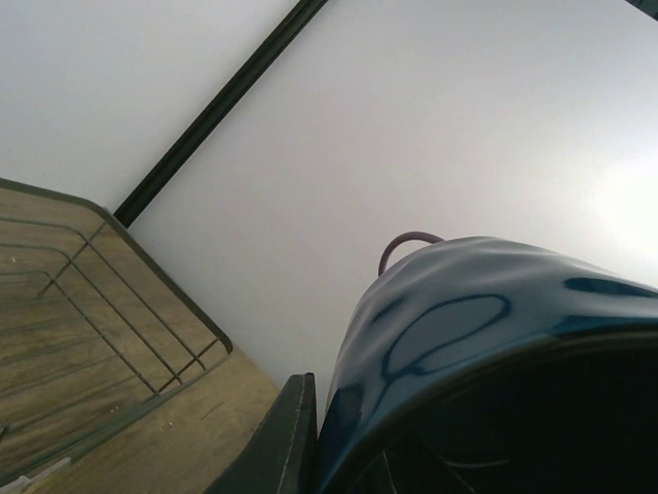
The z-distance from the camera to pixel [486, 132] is 75 centimeters.
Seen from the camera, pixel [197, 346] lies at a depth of 63 centimeters.
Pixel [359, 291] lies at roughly 77 centimeters from the camera.
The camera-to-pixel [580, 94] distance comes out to 73 centimeters.
